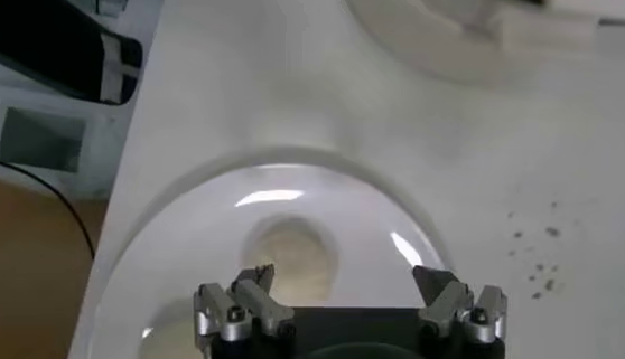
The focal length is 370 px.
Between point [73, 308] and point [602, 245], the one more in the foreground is point [602, 245].
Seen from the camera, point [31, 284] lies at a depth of one hundred three centimetres.
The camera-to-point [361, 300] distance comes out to thirty-four centimetres.
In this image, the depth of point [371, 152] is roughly thirty-eight centimetres.
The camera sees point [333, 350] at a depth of thirteen centimetres.
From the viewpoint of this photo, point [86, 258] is one hundred five centimetres away.
